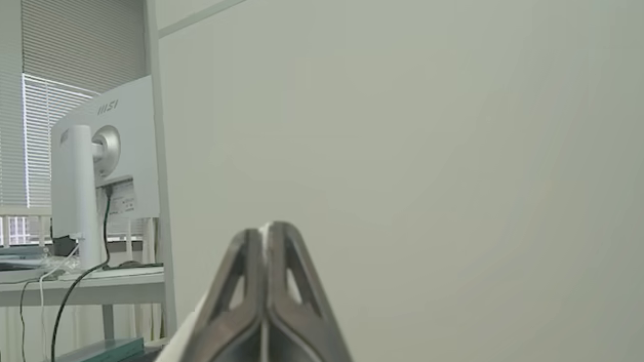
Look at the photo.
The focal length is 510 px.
Which one is farther, camera-wise: the point at (467, 135) or the point at (641, 222)?
Answer: the point at (467, 135)
what depth is the point at (335, 108) at
A rough figure will do.
Answer: roughly 0.78 m
How far is the point at (476, 292) from where the picture was taken? A rough figure will do.
Answer: roughly 0.67 m
Estimate the camera's range to the point at (557, 262). A rough figure will do.
Answer: roughly 0.63 m
In this picture, how far from the camera is the point at (586, 126)? A rough figure will do.
Answer: roughly 0.63 m
